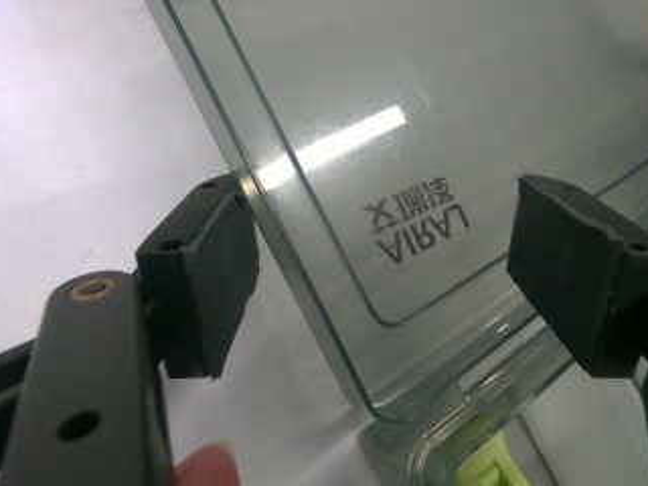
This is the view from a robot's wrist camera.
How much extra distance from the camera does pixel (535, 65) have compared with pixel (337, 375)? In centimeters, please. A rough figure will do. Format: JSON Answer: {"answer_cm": 5}
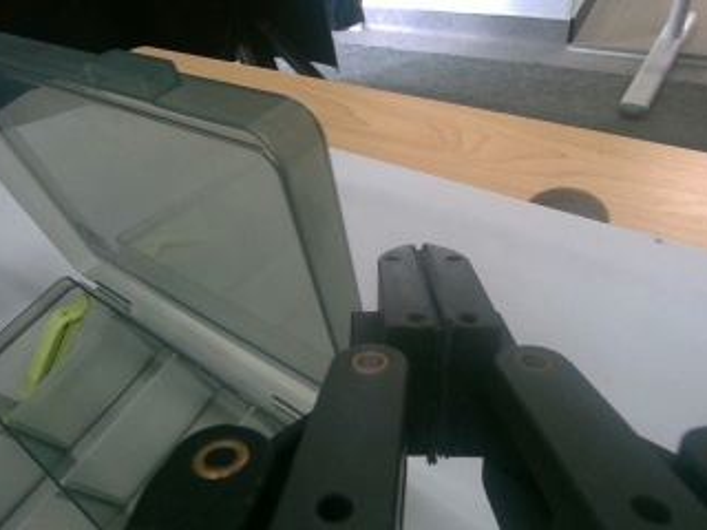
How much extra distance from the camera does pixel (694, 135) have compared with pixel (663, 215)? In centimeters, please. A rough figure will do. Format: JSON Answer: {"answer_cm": 86}
